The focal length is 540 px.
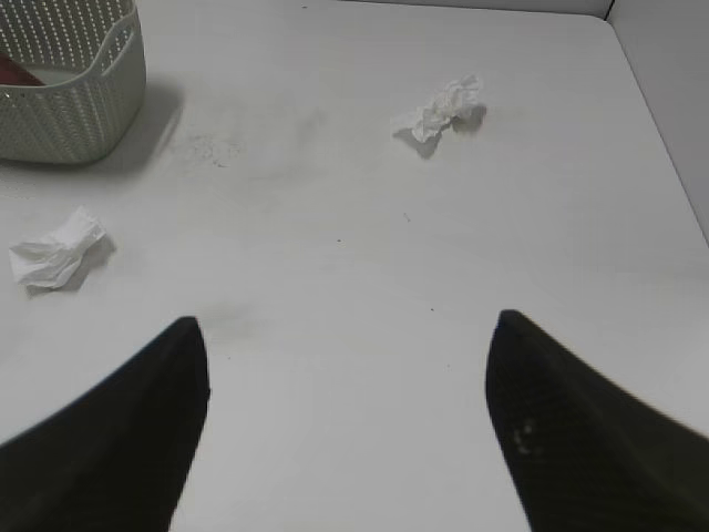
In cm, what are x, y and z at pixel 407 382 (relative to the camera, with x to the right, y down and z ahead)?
(3.3, 8.9, 35.5)

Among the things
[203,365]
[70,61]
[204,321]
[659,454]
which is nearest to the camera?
[659,454]

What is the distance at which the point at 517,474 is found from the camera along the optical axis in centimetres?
10.8

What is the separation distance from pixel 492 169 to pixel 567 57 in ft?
0.638

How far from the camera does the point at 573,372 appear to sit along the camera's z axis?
93 mm

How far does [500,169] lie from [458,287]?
0.435ft

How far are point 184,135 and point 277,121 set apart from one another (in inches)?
3.41

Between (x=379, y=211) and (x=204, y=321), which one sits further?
(x=379, y=211)

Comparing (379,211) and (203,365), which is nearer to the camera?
(203,365)

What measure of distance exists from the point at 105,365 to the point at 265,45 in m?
0.382

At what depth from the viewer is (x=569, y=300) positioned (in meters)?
0.392

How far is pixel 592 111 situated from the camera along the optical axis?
0.519 metres

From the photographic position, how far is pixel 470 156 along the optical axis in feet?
1.589

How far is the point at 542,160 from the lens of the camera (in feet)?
1.576

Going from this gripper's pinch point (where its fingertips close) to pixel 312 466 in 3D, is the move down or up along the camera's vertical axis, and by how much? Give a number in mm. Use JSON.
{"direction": "down", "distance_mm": 105}

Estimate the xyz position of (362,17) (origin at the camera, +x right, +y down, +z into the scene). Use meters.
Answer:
(0.007, -0.263, 0.629)

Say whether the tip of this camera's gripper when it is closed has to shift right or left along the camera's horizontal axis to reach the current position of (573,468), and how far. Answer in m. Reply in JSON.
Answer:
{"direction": "right", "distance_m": 0.034}

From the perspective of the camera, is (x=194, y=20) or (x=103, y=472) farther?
(x=194, y=20)

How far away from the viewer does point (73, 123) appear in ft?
1.406

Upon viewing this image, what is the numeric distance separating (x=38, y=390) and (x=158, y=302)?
0.092 metres

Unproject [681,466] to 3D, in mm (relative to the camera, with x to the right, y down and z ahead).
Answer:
(39, 27, 67)

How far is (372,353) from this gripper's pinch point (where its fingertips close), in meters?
0.252

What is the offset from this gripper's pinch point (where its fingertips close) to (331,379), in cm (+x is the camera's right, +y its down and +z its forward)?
(-1.5, 6.2, 23.6)

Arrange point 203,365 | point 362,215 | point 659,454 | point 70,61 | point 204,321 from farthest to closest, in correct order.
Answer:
1. point 70,61
2. point 362,215
3. point 204,321
4. point 203,365
5. point 659,454

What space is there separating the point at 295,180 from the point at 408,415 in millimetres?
224

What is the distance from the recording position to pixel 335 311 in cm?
38.8

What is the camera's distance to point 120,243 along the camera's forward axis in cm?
42.9
